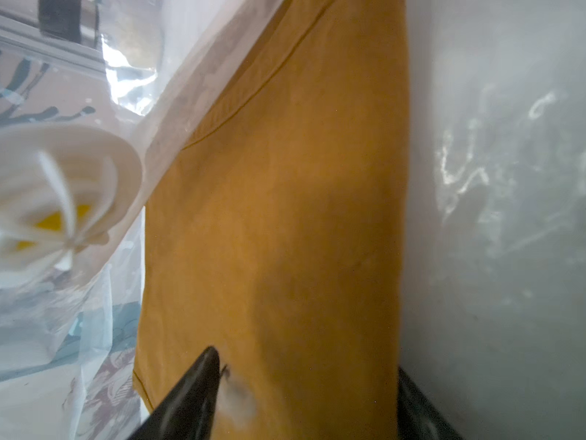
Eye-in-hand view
For the mustard trousers at (281, 228) and the spot at (465, 416), whose distance to the camera is larger?
a: the mustard trousers at (281, 228)
b: the spot at (465, 416)
Answer: a
For the spot at (446, 351) and the spot at (584, 384), whose distance to the camera is larger?
a: the spot at (446, 351)
b: the spot at (584, 384)
Answer: a
For the spot at (152, 318) and the spot at (257, 118), whose distance to the camera is larger?
a: the spot at (257, 118)
b: the spot at (152, 318)
Answer: b
